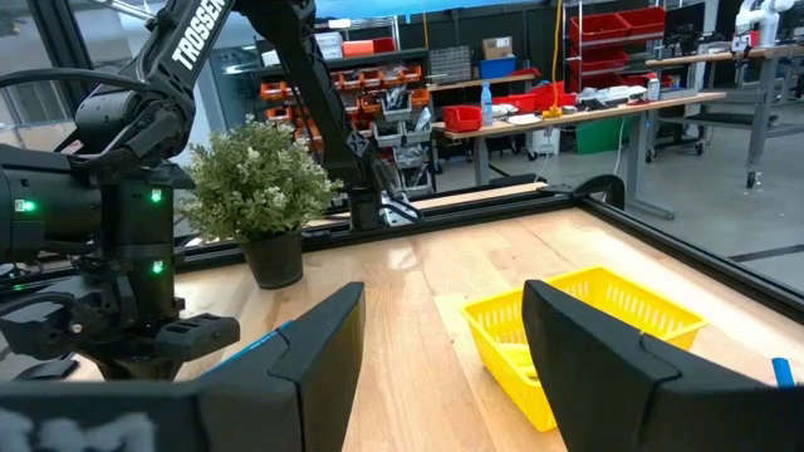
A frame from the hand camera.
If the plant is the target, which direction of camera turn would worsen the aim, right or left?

right

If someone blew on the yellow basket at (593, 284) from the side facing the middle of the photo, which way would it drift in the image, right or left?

right

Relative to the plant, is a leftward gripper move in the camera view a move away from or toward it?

toward

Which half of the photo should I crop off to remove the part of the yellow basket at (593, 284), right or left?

right

